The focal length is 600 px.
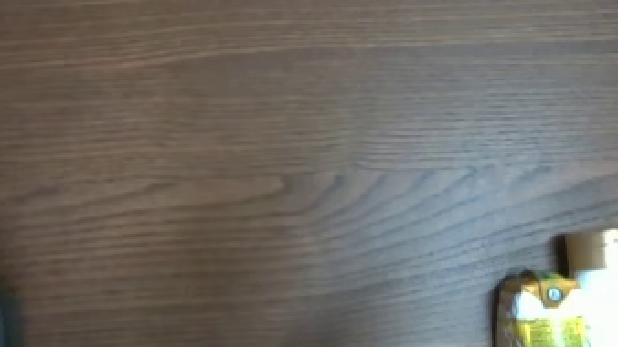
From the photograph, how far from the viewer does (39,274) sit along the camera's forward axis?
0.419m

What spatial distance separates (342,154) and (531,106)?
0.454ft

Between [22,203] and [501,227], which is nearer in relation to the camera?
[501,227]

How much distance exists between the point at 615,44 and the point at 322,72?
21.4cm

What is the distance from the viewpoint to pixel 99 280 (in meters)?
0.415

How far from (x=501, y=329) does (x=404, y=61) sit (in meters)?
0.197

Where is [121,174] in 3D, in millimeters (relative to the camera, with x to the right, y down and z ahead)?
(-122, 2, 426)

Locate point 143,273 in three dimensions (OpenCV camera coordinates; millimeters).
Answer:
(-107, 67, 413)

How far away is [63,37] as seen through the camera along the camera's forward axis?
1.460 feet

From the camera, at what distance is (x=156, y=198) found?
16.57 inches

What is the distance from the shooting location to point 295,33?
43.2 cm

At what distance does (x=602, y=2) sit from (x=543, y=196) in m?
0.153

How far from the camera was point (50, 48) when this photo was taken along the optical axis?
1.458 feet

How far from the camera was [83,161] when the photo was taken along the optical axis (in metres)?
0.429

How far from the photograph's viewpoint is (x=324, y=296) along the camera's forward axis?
15.74 inches

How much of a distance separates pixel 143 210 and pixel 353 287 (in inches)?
5.86

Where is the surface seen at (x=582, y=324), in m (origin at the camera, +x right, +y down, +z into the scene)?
(0.167, 0.092, 0.337)

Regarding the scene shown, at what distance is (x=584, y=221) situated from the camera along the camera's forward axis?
1.284ft

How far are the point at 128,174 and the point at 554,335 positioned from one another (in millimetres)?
296

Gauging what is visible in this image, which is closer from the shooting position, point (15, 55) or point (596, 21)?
point (596, 21)
